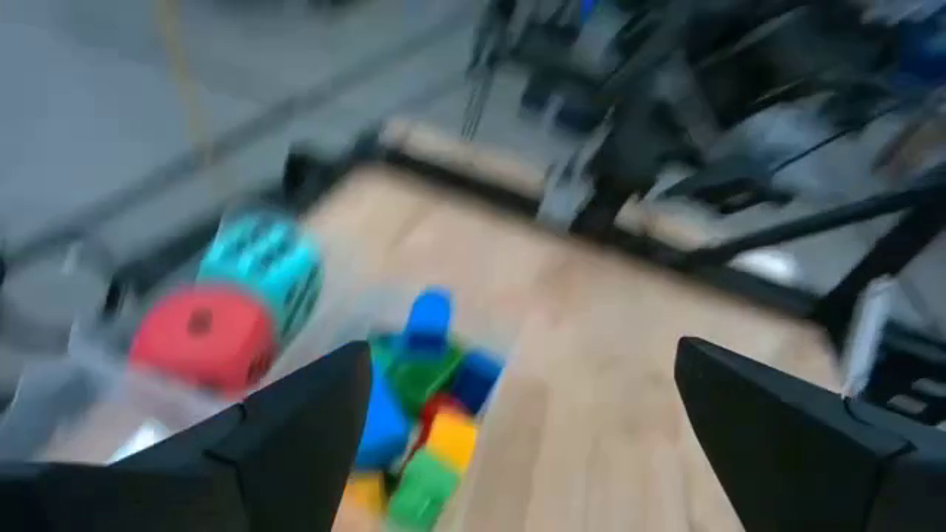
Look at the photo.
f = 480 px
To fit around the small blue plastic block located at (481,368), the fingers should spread 0.030m.
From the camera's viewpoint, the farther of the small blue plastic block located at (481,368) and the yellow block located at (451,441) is the small blue plastic block.
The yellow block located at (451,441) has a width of 0.029m.
